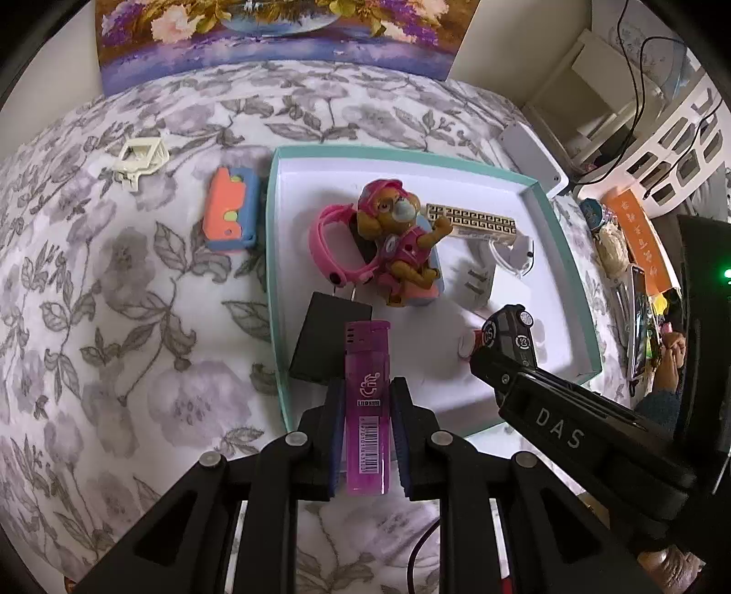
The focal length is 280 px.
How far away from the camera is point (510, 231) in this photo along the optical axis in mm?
204

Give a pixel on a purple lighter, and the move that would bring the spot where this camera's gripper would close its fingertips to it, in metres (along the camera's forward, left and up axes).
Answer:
(367,407), offset (-0.012, -0.001, -0.006)

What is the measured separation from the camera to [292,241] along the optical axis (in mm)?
197

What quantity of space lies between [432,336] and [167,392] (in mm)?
193

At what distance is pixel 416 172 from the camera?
240 mm

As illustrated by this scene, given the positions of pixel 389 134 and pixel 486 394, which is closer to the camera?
pixel 486 394

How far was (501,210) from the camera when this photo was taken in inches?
10.40

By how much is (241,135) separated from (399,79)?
0.868ft

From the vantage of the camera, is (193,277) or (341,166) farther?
(341,166)

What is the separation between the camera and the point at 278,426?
163mm

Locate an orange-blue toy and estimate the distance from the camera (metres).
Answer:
[231,215], 0.175 metres

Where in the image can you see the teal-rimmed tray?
(274, 283)

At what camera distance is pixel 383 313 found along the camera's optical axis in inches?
7.78

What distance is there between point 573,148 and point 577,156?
0.321m

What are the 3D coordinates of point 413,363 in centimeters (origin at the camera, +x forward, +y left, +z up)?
(19.3, -3.4, -3.5)

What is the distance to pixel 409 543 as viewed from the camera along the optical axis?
0.155 m

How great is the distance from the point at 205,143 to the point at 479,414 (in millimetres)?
347

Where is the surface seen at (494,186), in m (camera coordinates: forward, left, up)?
(0.270, -0.147, 0.144)

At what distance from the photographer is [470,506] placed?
5.0 centimetres

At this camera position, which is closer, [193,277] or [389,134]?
[193,277]
